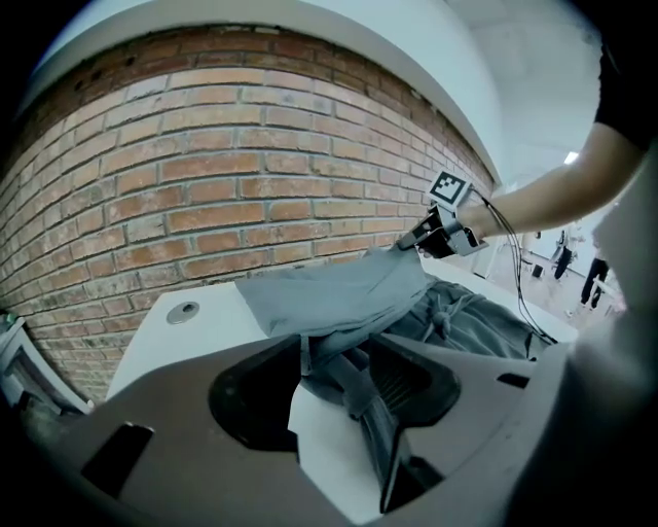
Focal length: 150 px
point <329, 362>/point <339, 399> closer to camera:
point <339, 399>
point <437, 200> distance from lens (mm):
241
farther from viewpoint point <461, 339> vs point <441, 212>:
point <441, 212>
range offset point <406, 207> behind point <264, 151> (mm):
302
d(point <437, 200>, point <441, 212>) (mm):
24
